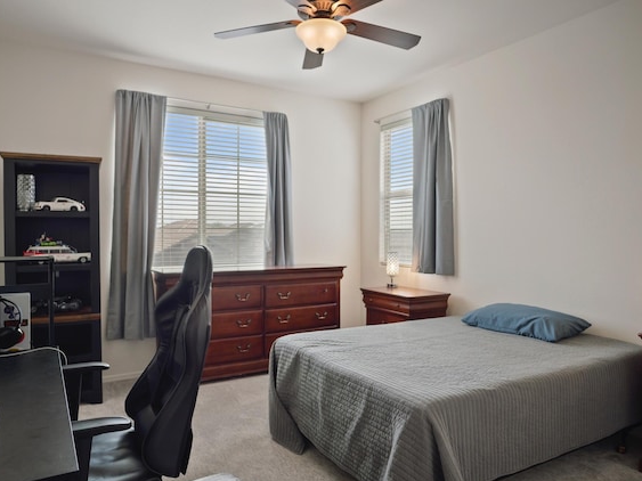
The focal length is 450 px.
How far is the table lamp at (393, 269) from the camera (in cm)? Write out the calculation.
Opposite edges: (392, 251), (392, 288)
Actual size ≈ 36.8 cm
Apparent size = 288 − 251 = 37 px
Depth = focal length × actual size ÷ apparent size = 450 × 36.8 ÷ 37 = 447.6 cm
